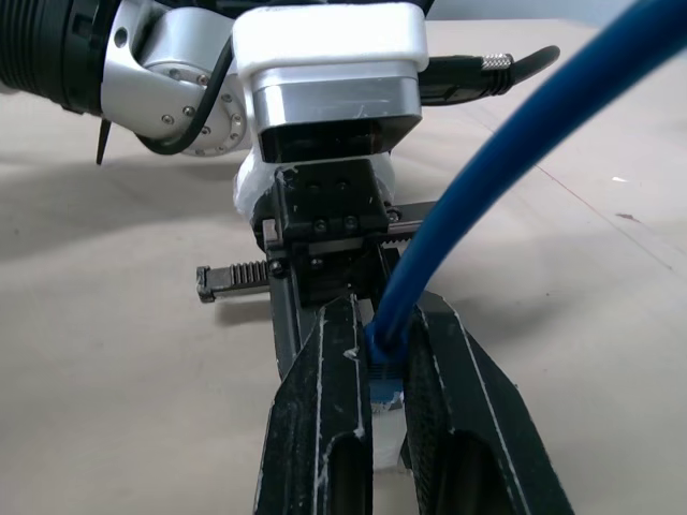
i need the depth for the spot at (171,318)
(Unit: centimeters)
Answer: Depth: 16.7 cm.
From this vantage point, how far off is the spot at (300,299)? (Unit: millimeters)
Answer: Roughly 129 mm.
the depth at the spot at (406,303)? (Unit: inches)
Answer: Around 2.8 in.
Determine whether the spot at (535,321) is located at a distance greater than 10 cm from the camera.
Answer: Yep.
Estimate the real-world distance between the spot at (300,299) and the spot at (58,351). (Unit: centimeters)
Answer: They're about 9.6 cm apart.
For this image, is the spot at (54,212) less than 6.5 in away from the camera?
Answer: Nope.
